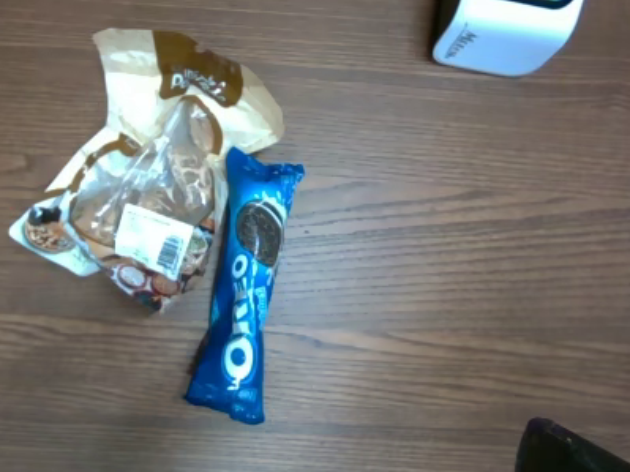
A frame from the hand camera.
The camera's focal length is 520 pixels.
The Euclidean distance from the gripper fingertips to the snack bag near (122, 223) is 10.7 in.
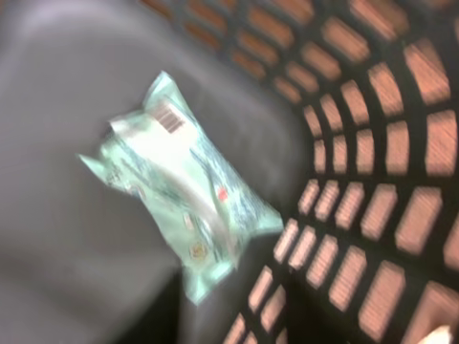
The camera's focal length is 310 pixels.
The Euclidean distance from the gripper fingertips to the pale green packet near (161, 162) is 4.2 in.
